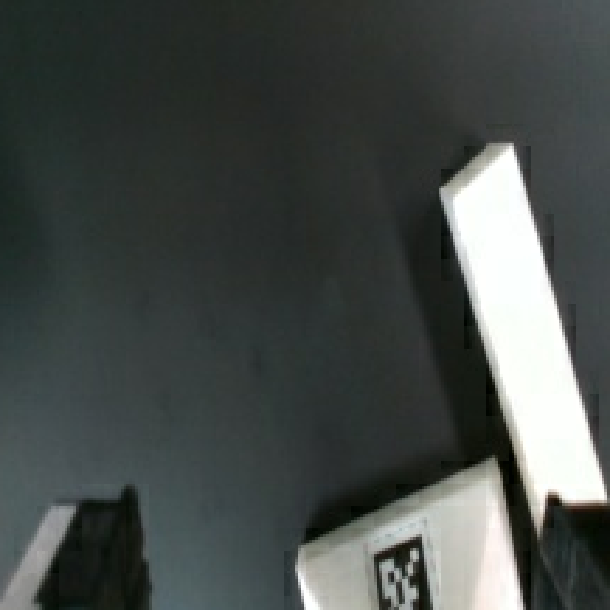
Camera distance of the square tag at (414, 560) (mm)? approximately 173mm
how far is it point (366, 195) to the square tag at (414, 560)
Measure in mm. approximately 82mm
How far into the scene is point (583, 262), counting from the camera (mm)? approximately 166mm
